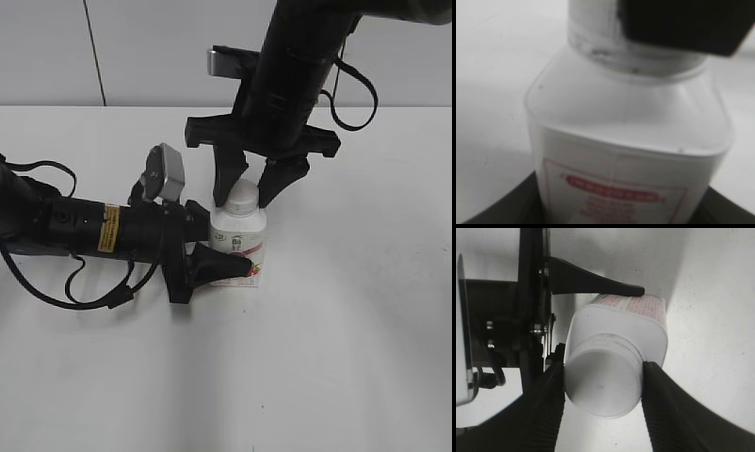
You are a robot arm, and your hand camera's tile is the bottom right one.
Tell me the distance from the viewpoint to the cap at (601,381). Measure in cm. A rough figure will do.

About 11 cm from the camera.

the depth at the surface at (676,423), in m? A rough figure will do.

I'd say 0.07 m.

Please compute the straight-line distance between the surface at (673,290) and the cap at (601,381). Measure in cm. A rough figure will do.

That's roughly 12 cm.

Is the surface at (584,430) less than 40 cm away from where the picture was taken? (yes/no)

Yes

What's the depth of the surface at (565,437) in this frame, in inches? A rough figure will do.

Somewhere near 12 in.

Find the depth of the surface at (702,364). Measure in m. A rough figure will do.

Estimated at 0.22 m.

